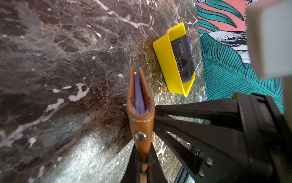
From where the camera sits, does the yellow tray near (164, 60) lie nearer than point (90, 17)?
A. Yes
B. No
B. No
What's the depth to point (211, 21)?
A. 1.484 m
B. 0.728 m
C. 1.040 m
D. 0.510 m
D. 0.510 m
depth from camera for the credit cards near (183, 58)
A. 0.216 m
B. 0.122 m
A. 0.216 m
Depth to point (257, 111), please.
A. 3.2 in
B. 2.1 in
A. 3.2 in
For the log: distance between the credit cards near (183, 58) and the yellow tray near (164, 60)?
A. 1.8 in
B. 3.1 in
A. 1.8 in
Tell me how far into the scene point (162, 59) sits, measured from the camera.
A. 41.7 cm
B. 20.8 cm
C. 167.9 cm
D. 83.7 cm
B. 20.8 cm
